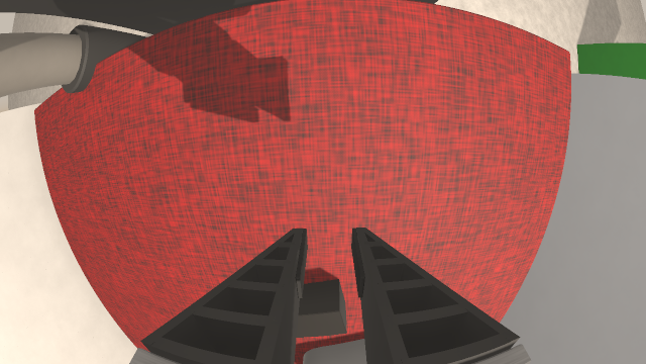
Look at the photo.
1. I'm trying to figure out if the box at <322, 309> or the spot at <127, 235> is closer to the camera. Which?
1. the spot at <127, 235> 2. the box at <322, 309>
2. the box at <322, 309>
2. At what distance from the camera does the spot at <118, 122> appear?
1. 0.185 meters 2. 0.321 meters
1. 0.185 meters
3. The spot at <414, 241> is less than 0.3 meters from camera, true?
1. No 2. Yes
2. Yes
